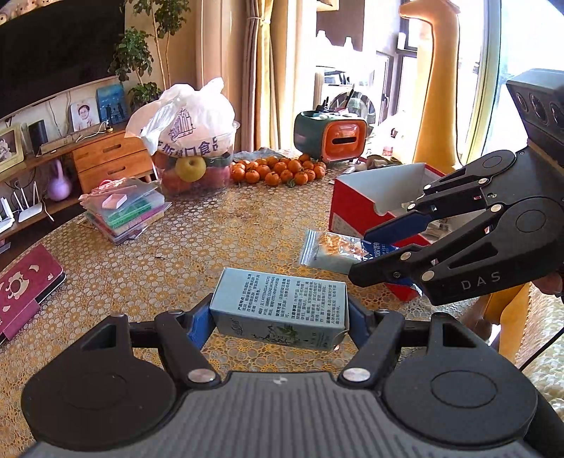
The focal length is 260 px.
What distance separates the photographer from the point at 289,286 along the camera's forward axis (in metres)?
0.13

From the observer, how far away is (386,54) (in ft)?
6.75

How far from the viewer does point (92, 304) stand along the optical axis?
323mm

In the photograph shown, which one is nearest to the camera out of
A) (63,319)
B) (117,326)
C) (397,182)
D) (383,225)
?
(117,326)

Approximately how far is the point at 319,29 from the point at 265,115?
1150mm

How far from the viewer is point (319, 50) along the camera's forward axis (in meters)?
1.54

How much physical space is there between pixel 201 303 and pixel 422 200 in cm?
16.9

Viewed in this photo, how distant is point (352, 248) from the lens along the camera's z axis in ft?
0.62

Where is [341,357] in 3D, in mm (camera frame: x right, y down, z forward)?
(74, 146, 286)

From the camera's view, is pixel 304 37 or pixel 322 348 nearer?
pixel 322 348

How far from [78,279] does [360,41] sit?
2.48 metres

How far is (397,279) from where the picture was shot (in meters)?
0.15

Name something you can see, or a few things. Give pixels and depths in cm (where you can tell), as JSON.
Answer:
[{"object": "maroon tablet case", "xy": [25, 289]}, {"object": "clear tub", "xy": [202, 183]}, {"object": "pale blue carton", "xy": [280, 305], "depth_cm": 12.6}]

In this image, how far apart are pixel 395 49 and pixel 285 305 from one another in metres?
3.03

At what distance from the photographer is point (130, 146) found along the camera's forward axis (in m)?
1.36

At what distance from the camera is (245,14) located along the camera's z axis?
1.21m

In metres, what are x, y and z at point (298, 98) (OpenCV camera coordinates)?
(0.127, -0.913, 1.600)

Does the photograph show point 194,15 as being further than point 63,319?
Yes
